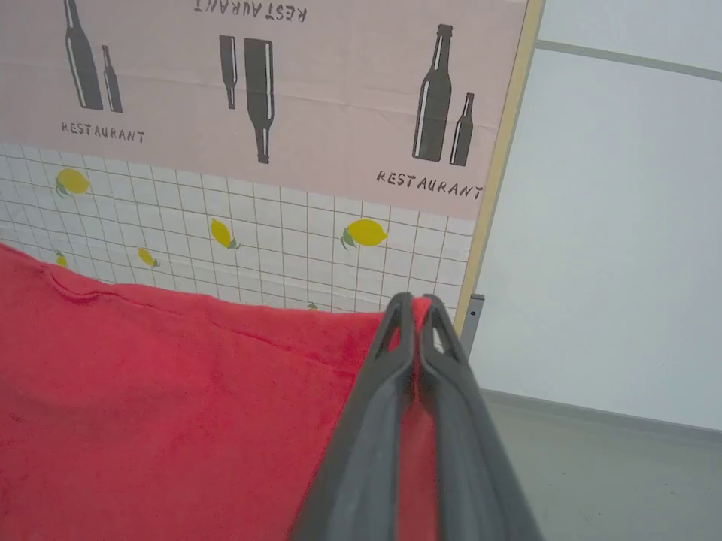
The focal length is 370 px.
more remote of the point at (568, 51) and the point at (256, 294): The point at (256, 294)
the point at (705, 441) or the point at (714, 334) farther away: The point at (705, 441)
true distance the point at (359, 49) to the point at (568, 51): 0.372 m
the point at (674, 119) depth estimate: 0.602 m
the point at (350, 185) z distance from camera: 0.643 m
the point at (359, 49) depth: 0.547 m
the point at (256, 294) ↔ the point at (674, 119) distance: 0.868 m
point-to-point distance the point at (705, 441)–the point at (350, 185): 1.172 m
